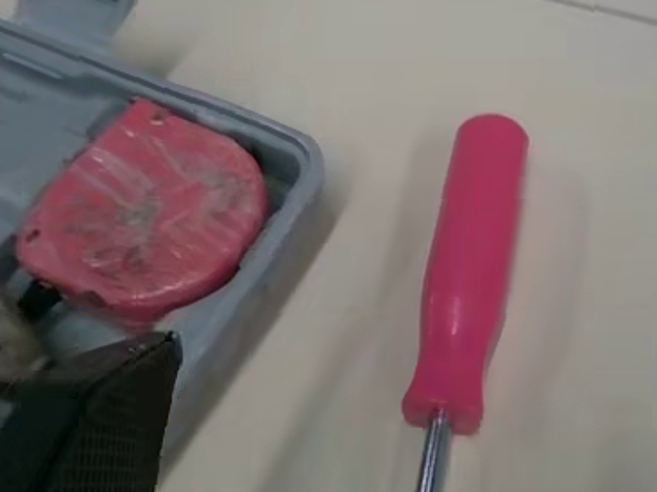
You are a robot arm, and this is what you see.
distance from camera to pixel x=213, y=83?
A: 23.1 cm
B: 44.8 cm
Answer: A
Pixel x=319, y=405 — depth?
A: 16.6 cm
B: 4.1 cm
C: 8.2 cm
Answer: A
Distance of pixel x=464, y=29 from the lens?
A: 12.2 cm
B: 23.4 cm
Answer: B
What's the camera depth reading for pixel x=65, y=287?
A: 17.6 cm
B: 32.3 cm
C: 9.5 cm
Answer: A
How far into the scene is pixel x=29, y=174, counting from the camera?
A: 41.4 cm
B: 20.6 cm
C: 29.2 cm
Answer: B
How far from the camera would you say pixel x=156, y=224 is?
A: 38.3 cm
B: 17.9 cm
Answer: B
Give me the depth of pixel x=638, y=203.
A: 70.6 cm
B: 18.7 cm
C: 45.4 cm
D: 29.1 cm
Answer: B
